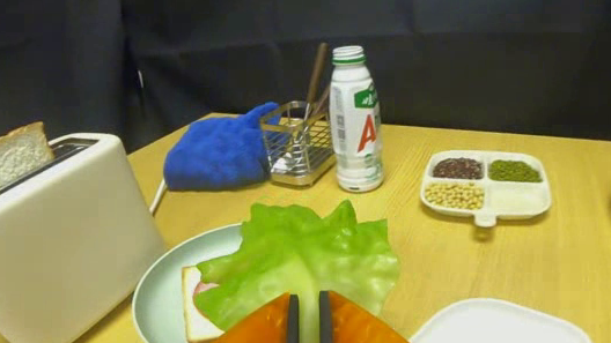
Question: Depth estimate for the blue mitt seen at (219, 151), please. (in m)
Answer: 0.55 metres

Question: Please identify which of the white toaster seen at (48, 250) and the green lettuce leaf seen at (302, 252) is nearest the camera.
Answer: The green lettuce leaf

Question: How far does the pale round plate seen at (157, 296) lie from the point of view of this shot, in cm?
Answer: 32 centimetres

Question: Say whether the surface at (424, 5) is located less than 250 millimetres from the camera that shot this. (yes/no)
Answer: No

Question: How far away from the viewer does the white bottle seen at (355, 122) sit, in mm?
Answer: 462 millimetres

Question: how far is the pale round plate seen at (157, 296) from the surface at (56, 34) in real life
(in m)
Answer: 0.96 metres

